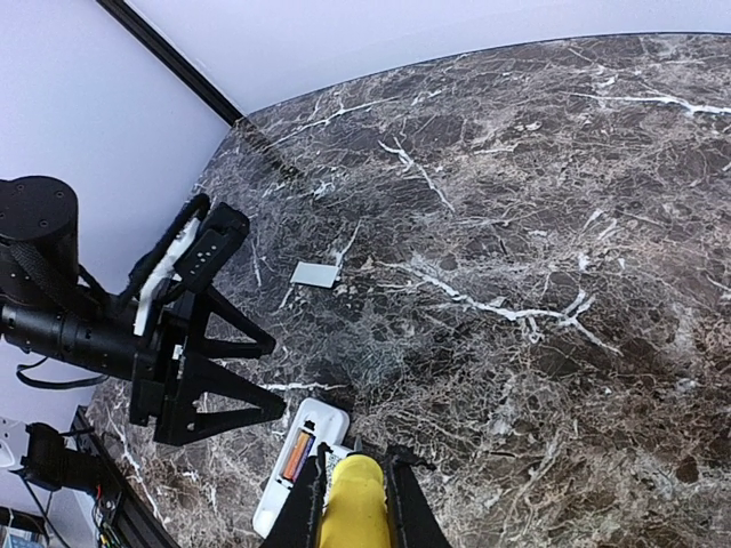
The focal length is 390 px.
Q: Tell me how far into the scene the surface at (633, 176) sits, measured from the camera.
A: 26.5 cm
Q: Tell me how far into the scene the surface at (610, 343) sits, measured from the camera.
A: 22.4 cm
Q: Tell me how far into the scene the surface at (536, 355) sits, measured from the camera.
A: 25.1 cm
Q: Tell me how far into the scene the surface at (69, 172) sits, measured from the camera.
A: 57.8 cm
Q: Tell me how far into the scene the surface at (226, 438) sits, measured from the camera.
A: 36.9 cm
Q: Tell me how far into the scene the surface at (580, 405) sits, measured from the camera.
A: 21.7 cm
